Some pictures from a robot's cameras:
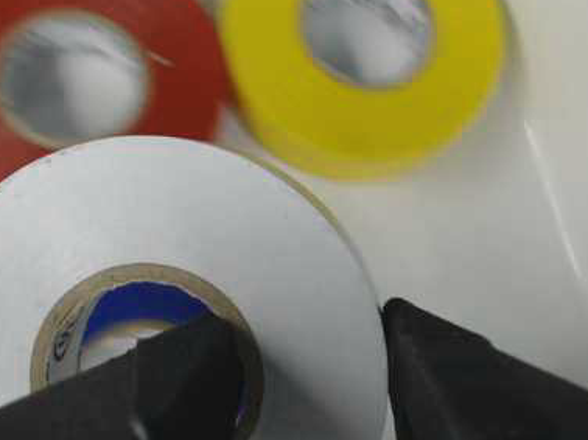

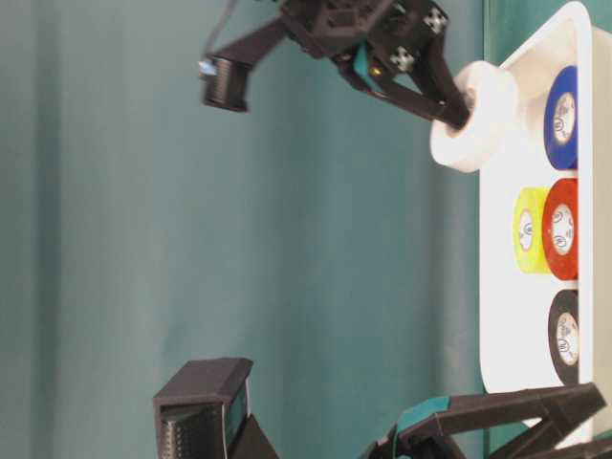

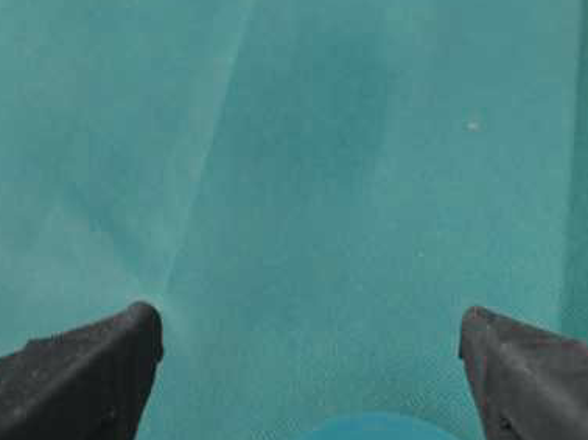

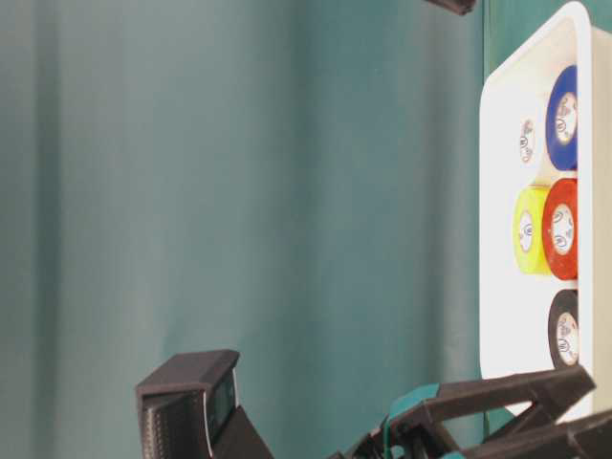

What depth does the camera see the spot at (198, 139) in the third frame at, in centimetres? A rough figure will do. Roughly 35 centimetres.
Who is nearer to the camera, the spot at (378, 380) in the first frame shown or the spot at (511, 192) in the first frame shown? That would be the spot at (378, 380) in the first frame shown.
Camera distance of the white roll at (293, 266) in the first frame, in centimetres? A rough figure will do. That's 14 centimetres.
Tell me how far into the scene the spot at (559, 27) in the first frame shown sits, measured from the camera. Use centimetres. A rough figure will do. Estimated at 28 centimetres.
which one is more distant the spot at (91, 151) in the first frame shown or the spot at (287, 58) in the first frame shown Looks like the spot at (287, 58) in the first frame shown.
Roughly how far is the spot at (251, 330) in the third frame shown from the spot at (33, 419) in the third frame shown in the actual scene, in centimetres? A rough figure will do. I get 21 centimetres.
